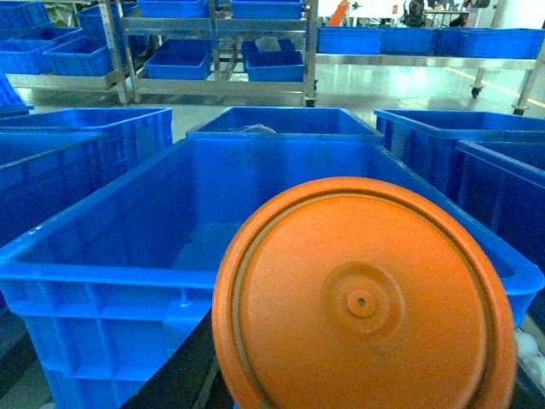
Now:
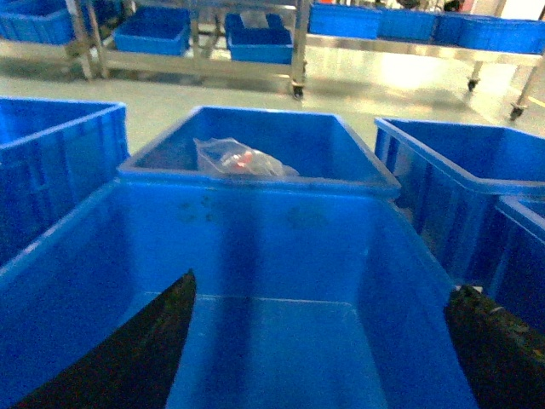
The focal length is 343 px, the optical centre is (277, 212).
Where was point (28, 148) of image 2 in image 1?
[116, 130]
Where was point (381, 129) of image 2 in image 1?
[379, 117]
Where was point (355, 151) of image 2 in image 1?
[355, 126]
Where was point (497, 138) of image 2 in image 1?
[480, 120]
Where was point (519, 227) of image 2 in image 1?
[470, 156]
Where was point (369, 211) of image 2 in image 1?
[362, 152]
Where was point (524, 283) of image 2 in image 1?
[476, 194]
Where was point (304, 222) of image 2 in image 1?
[316, 163]
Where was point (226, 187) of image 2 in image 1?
[261, 139]
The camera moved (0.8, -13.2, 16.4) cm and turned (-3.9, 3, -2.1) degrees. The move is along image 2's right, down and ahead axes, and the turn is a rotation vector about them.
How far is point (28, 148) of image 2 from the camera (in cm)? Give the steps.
In image 1: (116, 130)
Lens distortion: small
Corrected for the turn = (116, 130) rotated by (3.9, -3, 2.1) degrees = (94, 96)
Disparity in x = 94 - 28 = 66 px
Pixels from centre = 94 - 277 = -183 px
Depth = (focal length * move right - pixels from centre * move ahead) / disparity = (343 * 0.8 - (-183) * 16.4) / 66 = (274.4 - (-3001.2)) / 66 = 3275.6 / 66 = 49.6 cm
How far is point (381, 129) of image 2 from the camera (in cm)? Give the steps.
In image 1: (379, 117)
Lens distortion: small
Corrected for the turn = (379, 117) rotated by (3.9, -3, 2.1) degrees = (365, 96)
Disparity in y = 96 - 129 = -33 px
Pixels from centre = 96 - 212 = -116 px
Depth = (focal length * move down - pixels from centre * move ahead) / disparity = (343 * (-13.2) - (-116) * 16.4) / (-33) = (-4527.6 - (-1902.4)) / (-33) = -2625.2 / (-33) = 79.6 cm
